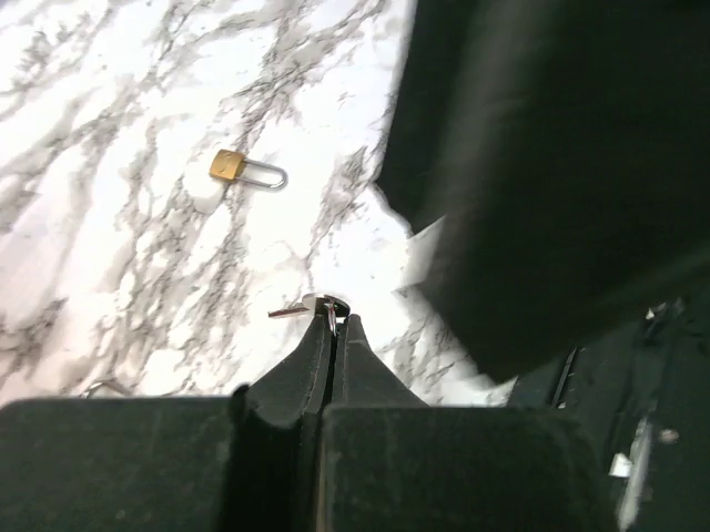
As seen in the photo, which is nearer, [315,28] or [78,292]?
[78,292]

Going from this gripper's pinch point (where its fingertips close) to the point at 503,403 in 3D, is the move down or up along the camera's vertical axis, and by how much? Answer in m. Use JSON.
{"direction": "down", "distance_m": 0.083}

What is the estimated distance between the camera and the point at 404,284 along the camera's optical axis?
372 millimetres

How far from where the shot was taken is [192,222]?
40.5 cm

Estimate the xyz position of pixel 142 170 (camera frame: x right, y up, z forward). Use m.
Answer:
(-0.214, 0.101, 0.429)

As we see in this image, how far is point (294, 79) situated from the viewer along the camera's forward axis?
1.509 ft

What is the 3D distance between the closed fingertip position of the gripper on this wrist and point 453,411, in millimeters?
116

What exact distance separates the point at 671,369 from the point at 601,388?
5.5 centimetres

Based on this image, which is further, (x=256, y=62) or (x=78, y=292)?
(x=256, y=62)

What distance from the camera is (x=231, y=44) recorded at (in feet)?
1.58

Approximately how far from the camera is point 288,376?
0.09 meters

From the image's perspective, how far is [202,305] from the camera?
375 mm

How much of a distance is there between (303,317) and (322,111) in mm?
216

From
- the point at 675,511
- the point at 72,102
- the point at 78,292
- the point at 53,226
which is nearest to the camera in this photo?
the point at 675,511

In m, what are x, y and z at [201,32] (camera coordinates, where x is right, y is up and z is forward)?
(-0.179, 0.273, 0.492)

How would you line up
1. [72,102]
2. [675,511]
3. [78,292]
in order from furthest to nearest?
[72,102] > [78,292] > [675,511]

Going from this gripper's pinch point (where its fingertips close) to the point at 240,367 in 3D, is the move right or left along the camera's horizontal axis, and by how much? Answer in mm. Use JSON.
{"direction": "left", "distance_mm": 90}

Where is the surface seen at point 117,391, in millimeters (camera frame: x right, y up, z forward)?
(-197, -98, 351)

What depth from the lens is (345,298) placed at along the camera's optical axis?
37.0cm

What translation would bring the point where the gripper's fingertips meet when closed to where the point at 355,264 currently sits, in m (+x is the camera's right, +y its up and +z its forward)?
(0.004, 0.025, 0.232)

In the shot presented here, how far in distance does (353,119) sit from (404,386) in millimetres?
393

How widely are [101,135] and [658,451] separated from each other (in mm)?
573

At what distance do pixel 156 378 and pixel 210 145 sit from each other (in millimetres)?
229

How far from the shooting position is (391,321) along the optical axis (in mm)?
361

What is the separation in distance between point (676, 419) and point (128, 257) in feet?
1.54

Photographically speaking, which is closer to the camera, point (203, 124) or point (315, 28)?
point (203, 124)

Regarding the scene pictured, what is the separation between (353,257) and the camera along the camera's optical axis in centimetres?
38.3
